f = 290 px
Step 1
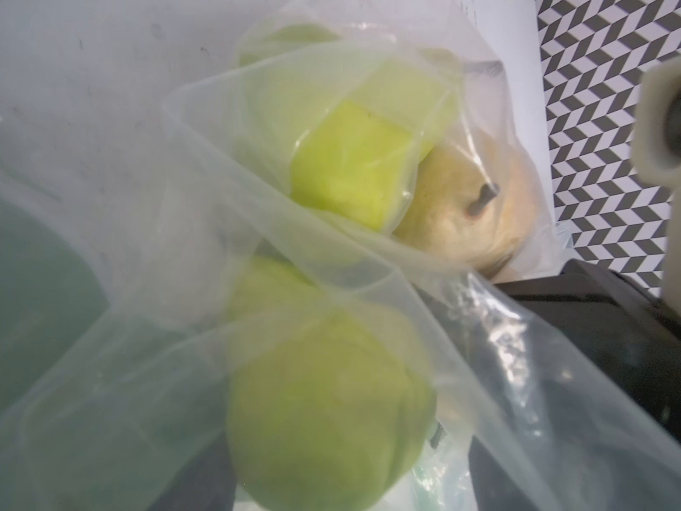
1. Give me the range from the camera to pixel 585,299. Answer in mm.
110 mm
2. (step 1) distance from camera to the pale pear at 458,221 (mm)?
109 mm
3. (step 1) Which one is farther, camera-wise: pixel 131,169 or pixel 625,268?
Pixel 625,268
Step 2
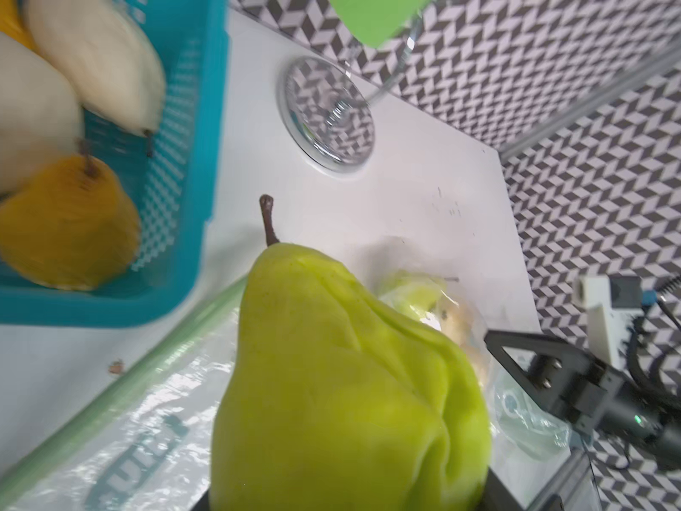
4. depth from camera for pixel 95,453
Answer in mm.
191 mm
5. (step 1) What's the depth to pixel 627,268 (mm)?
485 mm
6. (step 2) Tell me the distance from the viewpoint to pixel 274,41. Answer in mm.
411 mm
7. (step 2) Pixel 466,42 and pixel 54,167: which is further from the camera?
Pixel 466,42
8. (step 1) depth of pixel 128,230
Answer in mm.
91 mm
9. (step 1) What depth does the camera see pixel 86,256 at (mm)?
83 mm
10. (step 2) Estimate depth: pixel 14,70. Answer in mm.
156 mm
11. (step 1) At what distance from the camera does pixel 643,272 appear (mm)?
472 mm
